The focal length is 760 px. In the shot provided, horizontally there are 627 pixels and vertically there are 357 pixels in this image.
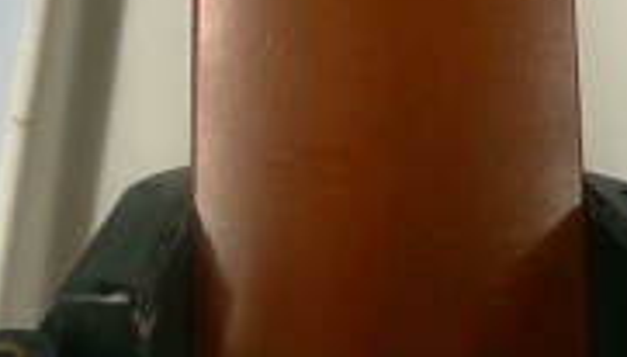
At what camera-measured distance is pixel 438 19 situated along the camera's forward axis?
0.083 metres

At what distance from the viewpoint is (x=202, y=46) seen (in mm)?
82

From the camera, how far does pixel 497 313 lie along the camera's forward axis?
0.079 metres

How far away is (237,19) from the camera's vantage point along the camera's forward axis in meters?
0.082

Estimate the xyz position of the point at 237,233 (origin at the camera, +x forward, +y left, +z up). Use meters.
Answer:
(0.079, 0.008, -0.006)

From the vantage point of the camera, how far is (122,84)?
0.205 m

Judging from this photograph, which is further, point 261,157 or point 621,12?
point 621,12

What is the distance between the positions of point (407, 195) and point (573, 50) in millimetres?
25

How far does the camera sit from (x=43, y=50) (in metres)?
0.171

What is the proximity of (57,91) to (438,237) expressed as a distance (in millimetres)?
132

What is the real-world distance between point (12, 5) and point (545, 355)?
0.586 ft

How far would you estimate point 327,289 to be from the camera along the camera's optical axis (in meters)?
0.078

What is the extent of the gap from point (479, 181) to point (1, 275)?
11.6 centimetres

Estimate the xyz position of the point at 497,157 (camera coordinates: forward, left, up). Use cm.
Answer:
(8.1, -2.0, 0.2)

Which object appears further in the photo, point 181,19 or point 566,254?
point 181,19

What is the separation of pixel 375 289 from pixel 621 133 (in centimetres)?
17.3

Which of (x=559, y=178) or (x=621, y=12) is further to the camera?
(x=621, y=12)

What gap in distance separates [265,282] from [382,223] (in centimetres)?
1.4

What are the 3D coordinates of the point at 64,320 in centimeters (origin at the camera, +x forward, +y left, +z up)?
(6.5, 2.2, -1.2)

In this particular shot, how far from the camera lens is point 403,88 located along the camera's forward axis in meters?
0.081

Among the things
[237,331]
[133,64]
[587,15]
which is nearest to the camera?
[237,331]

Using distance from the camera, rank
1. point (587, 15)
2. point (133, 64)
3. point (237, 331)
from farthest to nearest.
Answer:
1. point (587, 15)
2. point (133, 64)
3. point (237, 331)

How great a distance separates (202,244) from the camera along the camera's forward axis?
3.11 inches
